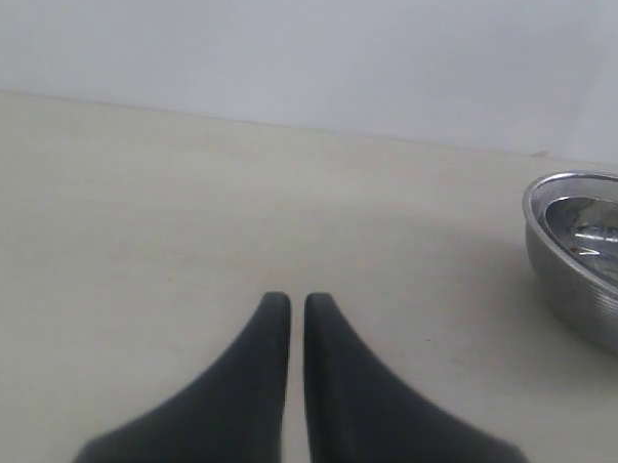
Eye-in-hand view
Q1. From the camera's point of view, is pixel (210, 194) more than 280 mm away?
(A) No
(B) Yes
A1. (B)

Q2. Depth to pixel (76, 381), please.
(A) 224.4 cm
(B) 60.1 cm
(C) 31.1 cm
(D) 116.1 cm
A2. (C)

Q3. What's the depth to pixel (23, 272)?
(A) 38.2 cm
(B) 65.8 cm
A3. (A)

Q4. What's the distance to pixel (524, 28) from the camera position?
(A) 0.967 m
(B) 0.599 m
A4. (B)

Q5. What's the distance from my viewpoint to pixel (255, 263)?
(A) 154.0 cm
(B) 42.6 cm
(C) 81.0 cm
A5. (B)

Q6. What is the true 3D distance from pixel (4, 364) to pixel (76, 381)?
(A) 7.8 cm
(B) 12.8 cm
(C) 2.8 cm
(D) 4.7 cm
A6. (D)

